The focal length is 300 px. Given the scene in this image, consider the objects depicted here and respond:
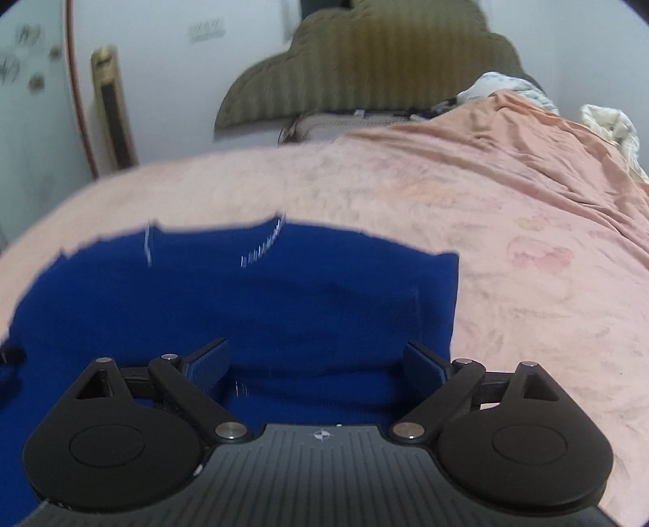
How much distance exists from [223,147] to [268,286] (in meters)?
1.377

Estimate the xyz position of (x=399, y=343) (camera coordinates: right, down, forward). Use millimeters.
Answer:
(47, 42, 175)

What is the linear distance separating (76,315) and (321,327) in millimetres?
225

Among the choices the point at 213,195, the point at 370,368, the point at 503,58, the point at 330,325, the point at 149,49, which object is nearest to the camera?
the point at 370,368

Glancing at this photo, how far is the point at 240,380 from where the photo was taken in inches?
6.73

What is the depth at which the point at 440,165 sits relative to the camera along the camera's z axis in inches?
18.12

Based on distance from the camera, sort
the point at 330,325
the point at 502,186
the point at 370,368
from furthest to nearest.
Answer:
1. the point at 502,186
2. the point at 330,325
3. the point at 370,368

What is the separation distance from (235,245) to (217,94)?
1.292 m

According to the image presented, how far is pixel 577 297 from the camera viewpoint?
0.641ft

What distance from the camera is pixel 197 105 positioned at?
1.210 metres

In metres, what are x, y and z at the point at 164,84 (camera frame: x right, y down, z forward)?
(-0.764, -0.924, 1.105)

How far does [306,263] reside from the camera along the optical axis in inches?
10.37

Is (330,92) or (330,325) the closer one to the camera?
(330,325)

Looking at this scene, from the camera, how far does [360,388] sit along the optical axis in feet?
0.525

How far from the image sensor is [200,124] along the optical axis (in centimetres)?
126.9

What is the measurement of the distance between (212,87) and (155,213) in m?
1.140

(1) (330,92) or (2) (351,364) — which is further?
(1) (330,92)

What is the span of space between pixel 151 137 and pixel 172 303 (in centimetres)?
144.8

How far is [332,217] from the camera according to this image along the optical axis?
13.44 inches

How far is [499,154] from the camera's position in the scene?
45.9 centimetres

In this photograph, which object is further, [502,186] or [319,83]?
[319,83]

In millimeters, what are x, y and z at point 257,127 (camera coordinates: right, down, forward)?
(-318, -720, 1341)

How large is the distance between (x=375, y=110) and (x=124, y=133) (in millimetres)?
1204
